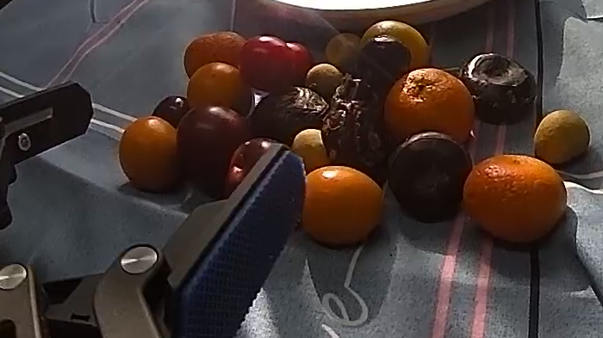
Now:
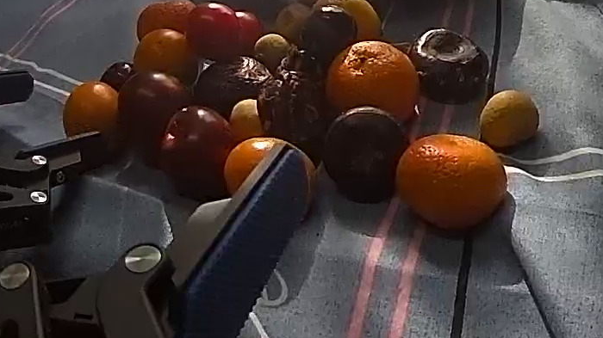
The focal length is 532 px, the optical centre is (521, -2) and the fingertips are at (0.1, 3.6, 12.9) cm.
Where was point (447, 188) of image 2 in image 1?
[514, 205]
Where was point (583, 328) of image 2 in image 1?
out of view
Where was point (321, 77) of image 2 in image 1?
[379, 105]
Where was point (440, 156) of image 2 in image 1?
[507, 176]
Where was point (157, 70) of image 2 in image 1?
[213, 103]
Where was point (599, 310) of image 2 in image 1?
out of view
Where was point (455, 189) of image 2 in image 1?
[521, 206]
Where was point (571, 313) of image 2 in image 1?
out of view
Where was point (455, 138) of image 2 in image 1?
[517, 157]
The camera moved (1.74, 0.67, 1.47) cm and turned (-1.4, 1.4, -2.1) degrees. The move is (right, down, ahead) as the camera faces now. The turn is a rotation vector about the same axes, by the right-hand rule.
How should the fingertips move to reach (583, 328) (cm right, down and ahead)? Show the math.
In image 1: out of view, so can't triangulate
Estimated depth ≈ 14.8 cm
Right of the camera ≈ 2.0 cm
Down from the camera ≈ 10.7 cm
Offset = (right, down, depth) − fingertips = (2.0, 10.7, 14.8) − (0.1, 3.6, 12.9) = (1.9, 7.1, 1.9) cm
Would the fingertips close on that exact spot? no
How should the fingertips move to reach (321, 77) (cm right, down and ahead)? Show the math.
In image 1: (379, 105)
Lens distortion: too large to triangulate
Estimated depth ≈ 24.2 cm
Right of the camera ≈ -9.6 cm
Down from the camera ≈ 3.8 cm
Offset = (right, down, depth) − fingertips = (-9.6, 3.8, 24.2) − (0.1, 3.6, 12.9) = (-9.7, 0.2, 11.3) cm
Would the fingertips close on that exact spot? no
